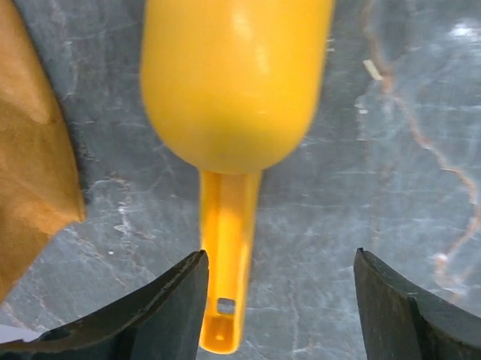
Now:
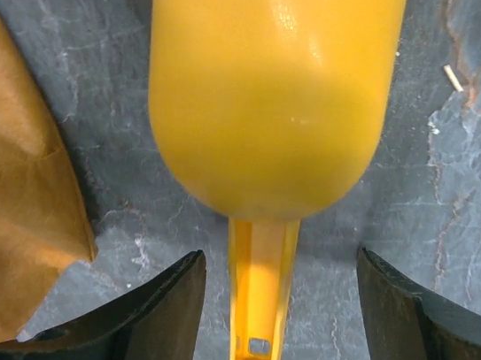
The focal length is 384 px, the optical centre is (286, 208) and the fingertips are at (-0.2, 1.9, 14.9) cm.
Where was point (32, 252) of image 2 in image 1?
[27, 215]
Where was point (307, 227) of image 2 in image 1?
[266, 194]
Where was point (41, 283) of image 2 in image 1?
[33, 245]
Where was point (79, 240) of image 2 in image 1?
[71, 201]
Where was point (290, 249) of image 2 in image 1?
[250, 207]
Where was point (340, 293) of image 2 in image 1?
[295, 255]
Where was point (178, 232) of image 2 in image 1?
[157, 200]
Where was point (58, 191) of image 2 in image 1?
[58, 155]
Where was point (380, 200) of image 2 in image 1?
[323, 169]
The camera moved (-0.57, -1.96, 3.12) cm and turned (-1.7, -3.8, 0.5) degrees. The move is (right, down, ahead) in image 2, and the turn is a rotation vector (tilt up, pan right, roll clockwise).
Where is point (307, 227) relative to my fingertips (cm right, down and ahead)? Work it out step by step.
Same point in image 1: (266, 194)
Lens distortion: small
Without the rotation = (266, 194) rotated by (1.7, 3.8, -0.5) degrees = (291, 183)
Shift in y = 183 - 227 = -44 px
Pixels from centre = 183 - 208 = -25 px
Depth = (focal length * move down - pixels from centre * move ahead) / shift = (384 * (-1.96) - (-25) * 3.12) / (-44) = (-752.64 - (-78)) / (-44) = -674.64 / (-44) = 15.3 cm
Right of the camera = (x - centre x) * depth / focal length = (307 - 286) * 15.3 / 384 = 0.8 cm
Down from the camera = (y - centre y) * depth / focal length = (227 - 208) * 15.3 / 384 = 0.8 cm
Offset = (right, down, depth) - fingertips = (0.8, 0.8, 15.3) - (-0.2, 1.9, 14.9) = (1.0, -1.1, 0.4) cm
Between the fingers? maybe
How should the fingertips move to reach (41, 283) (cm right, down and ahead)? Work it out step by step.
Same point in image 1: (33, 245)
Lens distortion: small
Without the rotation = (33, 245) rotated by (1.7, 3.8, -0.5) degrees = (69, 234)
Shift in y = 234 - 283 = -49 px
Pixels from centre = 234 - 208 = 26 px
Depth = (focal length * move down - pixels from centre * move ahead) / shift = (384 * (-1.96) - 26 * 3.12) / (-49) = (-752.64 - 81.12) / (-49) = -833.76 / (-49) = 17.0 cm
Right of the camera ~ -11.0 cm
Down from the camera ~ 3.4 cm
Offset = (right, down, depth) - fingertips = (-11.0, 3.4, 17.0) - (-0.2, 1.9, 14.9) = (-10.8, 1.5, 2.1) cm
Between the fingers? no
